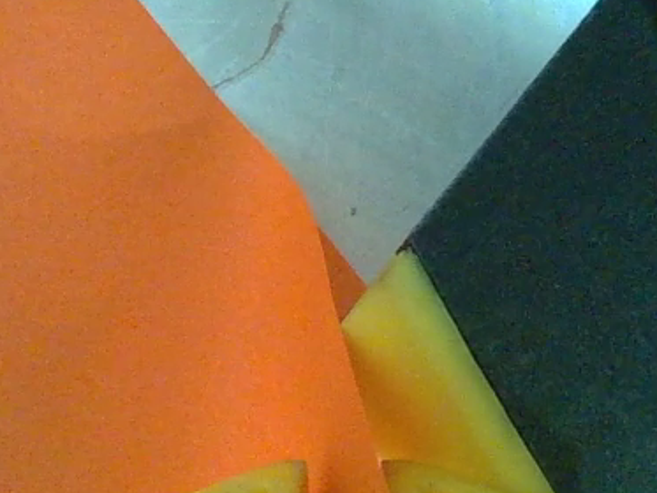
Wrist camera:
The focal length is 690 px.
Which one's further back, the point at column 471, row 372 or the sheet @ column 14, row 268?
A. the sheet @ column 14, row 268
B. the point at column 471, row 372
A
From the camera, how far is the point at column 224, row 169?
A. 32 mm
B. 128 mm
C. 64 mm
B
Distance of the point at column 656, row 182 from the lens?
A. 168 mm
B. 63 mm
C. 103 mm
B
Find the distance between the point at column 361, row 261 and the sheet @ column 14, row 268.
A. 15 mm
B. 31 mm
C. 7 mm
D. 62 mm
D
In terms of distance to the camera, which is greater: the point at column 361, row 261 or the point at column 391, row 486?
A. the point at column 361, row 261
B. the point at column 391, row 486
A
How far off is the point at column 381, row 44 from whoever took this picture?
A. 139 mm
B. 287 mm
A
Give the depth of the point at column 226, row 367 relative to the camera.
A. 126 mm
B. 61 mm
A
